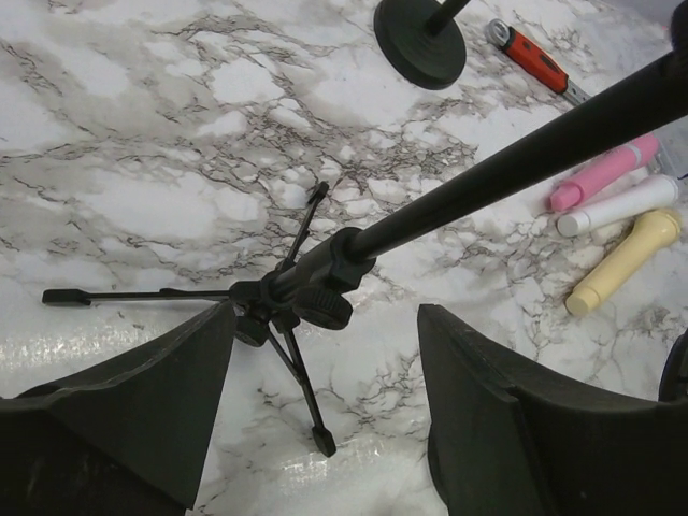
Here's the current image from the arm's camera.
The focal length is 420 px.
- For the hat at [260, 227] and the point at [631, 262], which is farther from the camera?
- no hat in view
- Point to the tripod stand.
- [306, 291]
